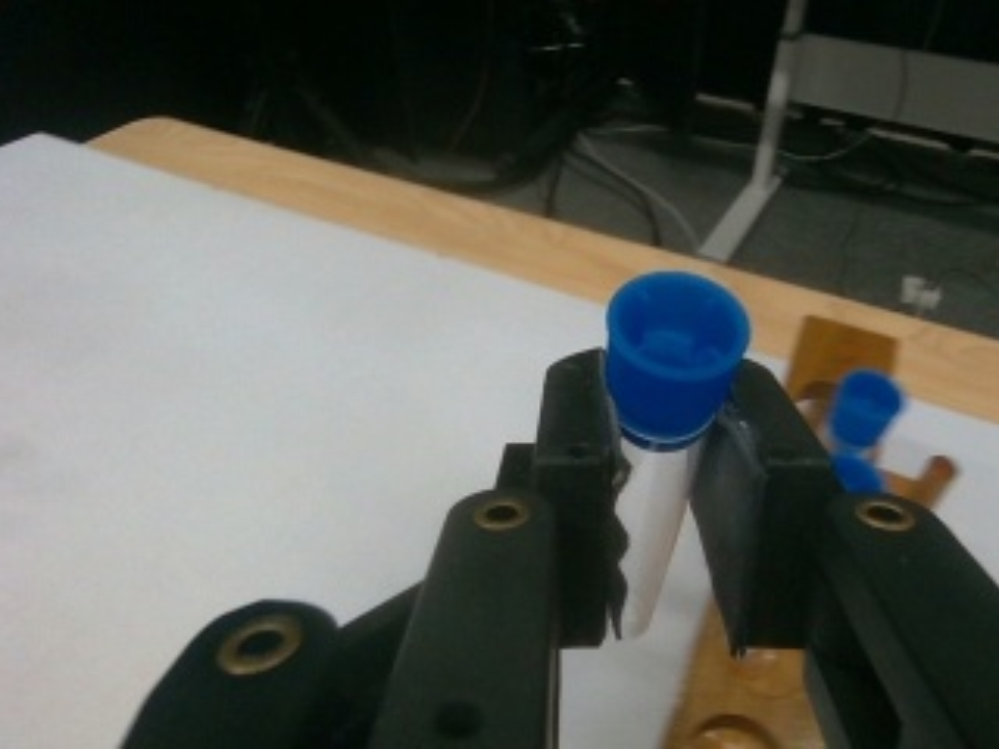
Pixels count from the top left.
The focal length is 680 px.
true width of the blue cap at (x=675, y=319)	1.3 centimetres
true length of the blue cap at (x=675, y=319)	1.9 centimetres
